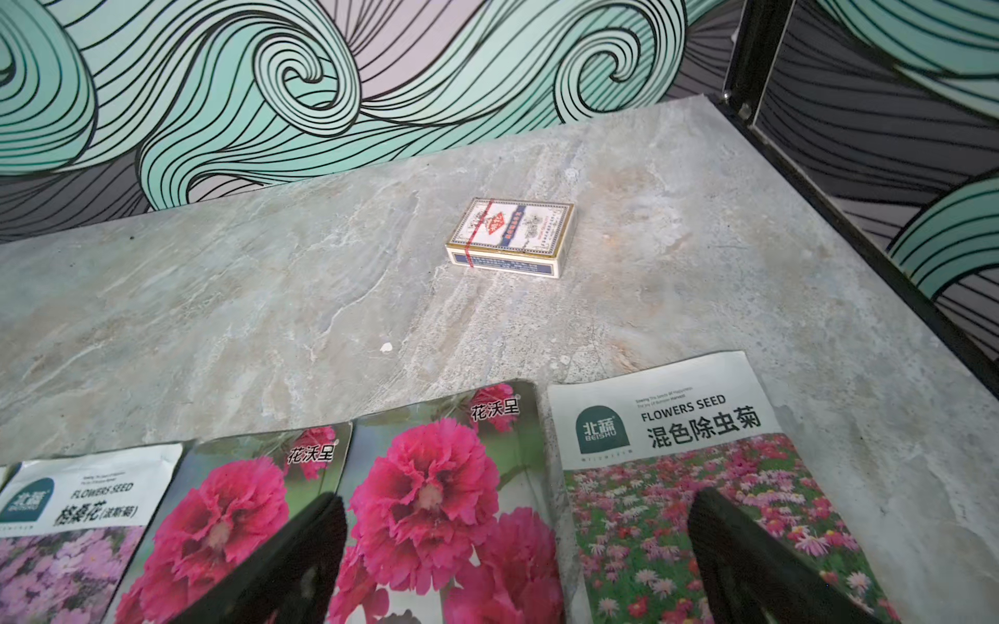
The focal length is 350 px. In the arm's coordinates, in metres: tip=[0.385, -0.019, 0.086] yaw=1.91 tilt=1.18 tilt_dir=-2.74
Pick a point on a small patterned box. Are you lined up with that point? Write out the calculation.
Small patterned box: at (511, 236)
Spot straight below the gripper: (534, 557)
Gap right in the image ≈ -0.008 m
Gap up in the image ≈ 0.186 m
Image right, in the arm's axes = (cos(yaw), sin(yaw)) = (cos(1.91), sin(1.91)) = (-0.333, 0.943)
Image up, in the arm's axes = (-sin(yaw), cos(yaw)) = (-0.943, -0.333)
Move = gap right × image right + gap up × image up = -0.008 × (-0.333, 0.943) + 0.186 × (-0.943, -0.333) = (-0.173, -0.069) m
Goal = tip + move = (0.385, -0.019) + (-0.173, -0.069) = (0.212, -0.088) m
Distance to move = √((-0.173)² + (-0.069)²) = 0.186 m
Lined up (within 0.02 m)? 0.186 ≥ 0.02, so no
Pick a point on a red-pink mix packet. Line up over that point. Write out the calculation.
Red-pink mix packet: at (645, 510)
Spot straight below the gripper: (534, 557)
Gap right in the image ≈ 0.052 m
Gap up in the image ≈ 0.017 m
Image right, in the arm's axes = (cos(yaw), sin(yaw)) = (cos(1.91), sin(1.91)) = (-0.333, 0.943)
Image up, in the arm's axes = (-sin(yaw), cos(yaw)) = (-0.943, -0.333)
Move = gap right × image right + gap up × image up = 0.052 × (-0.333, 0.943) + 0.017 × (-0.943, -0.333) = (-0.033, 0.043) m
Goal = tip + move = (0.385, -0.019) + (-0.033, 0.043) = (0.352, 0.024) m
Distance to move = √((-0.033)² + 0.043²) = 0.054 m
Lined up already (within 0.02 m)? 0.054 ≥ 0.02, so no
